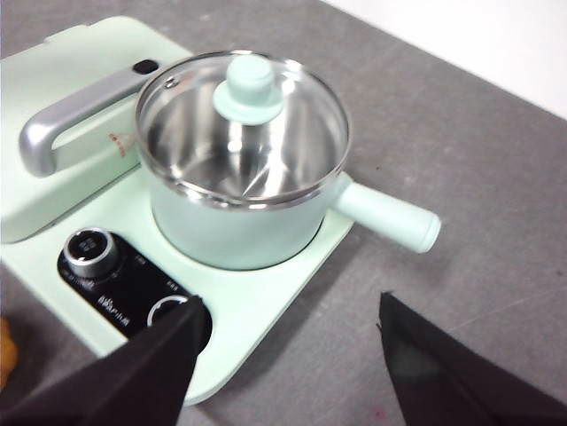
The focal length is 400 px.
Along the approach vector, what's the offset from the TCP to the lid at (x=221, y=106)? 175 millimetres.
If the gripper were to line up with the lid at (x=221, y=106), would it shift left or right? Left.
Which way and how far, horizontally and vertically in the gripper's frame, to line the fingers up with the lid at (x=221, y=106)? 47 millimetres to the left / 41 millimetres up.
